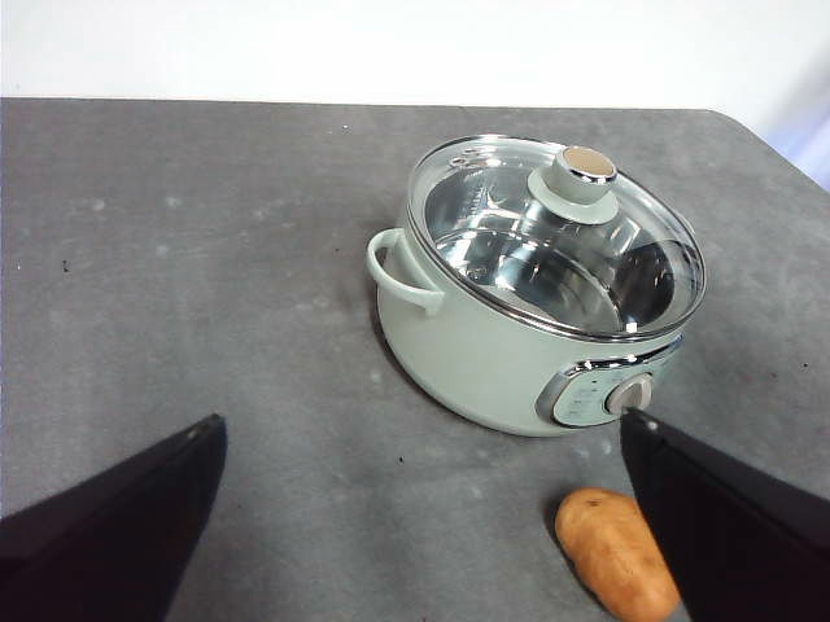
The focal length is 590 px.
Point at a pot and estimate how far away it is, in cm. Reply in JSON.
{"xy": [540, 284], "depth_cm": 56.6}
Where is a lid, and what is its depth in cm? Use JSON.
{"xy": [554, 239], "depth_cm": 53.9}
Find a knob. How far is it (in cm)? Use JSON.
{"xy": [632, 394], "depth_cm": 41.6}
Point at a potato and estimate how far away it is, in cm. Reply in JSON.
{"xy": [603, 531], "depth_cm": 38.7}
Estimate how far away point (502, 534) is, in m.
0.420
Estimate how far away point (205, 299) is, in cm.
50.4
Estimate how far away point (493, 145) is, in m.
0.512
